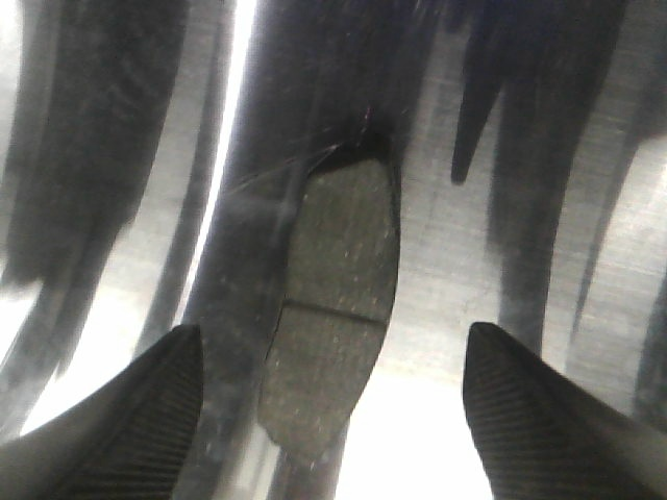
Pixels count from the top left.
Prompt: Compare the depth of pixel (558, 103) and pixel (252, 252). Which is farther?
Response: pixel (252, 252)

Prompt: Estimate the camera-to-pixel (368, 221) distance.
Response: 15.9 cm

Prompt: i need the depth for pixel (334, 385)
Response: 17.1 cm

